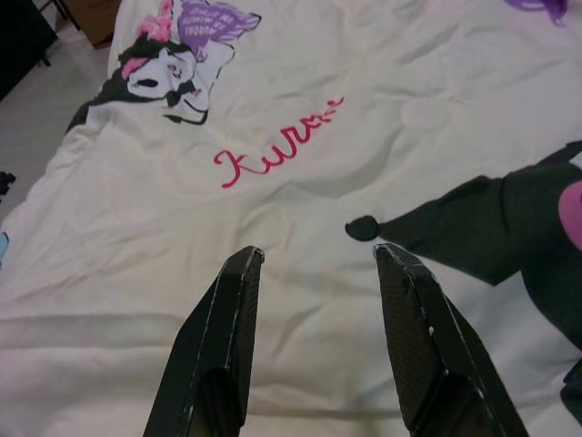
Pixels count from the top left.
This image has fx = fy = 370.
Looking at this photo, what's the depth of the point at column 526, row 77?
0.294 meters
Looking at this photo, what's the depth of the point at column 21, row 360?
0.251 meters
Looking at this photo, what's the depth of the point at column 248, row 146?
0.324 meters
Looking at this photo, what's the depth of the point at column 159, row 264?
0.264 meters
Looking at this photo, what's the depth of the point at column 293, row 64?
0.378 meters
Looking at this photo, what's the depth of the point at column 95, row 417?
0.215 meters
